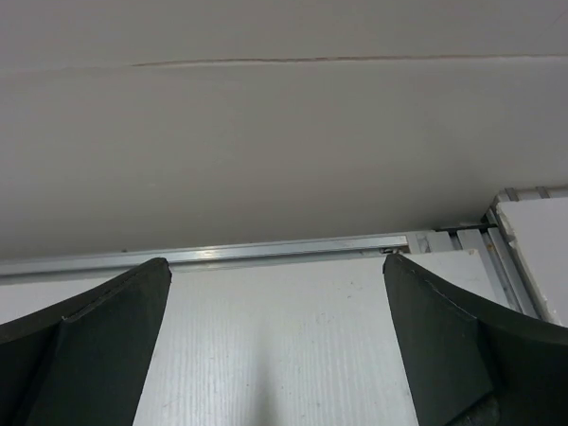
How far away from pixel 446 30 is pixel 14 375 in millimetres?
247

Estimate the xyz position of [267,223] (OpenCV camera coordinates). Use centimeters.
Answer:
(-1.5, 1.0, 35.0)

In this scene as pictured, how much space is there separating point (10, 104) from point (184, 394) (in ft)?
0.706

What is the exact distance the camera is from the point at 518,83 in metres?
0.254

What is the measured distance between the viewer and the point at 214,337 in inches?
10.71

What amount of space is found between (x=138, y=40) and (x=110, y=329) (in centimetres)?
16.6

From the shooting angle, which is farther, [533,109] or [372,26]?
[533,109]

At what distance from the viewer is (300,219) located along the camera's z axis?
13.86 inches

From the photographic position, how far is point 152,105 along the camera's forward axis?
0.792 feet

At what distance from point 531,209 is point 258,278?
247 mm

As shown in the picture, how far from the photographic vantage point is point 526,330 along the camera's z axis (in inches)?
2.84

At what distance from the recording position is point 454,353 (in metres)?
0.086

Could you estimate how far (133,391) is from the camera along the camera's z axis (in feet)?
0.380

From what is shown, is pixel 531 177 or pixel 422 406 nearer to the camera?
pixel 422 406

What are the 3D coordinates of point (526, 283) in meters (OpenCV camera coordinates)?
(0.191, 0.055, 0.288)

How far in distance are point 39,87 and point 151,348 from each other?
182 mm

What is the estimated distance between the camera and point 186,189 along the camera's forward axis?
0.312 metres

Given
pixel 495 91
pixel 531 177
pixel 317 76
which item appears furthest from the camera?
pixel 531 177

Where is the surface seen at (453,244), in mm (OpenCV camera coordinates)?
(143, 27, 312)

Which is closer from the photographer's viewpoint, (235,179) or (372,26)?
(372,26)

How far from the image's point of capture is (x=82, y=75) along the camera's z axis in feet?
0.715

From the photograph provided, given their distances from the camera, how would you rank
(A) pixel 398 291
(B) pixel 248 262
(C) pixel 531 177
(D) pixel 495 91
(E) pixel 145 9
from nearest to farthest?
(A) pixel 398 291, (E) pixel 145 9, (D) pixel 495 91, (B) pixel 248 262, (C) pixel 531 177

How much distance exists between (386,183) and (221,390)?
212mm
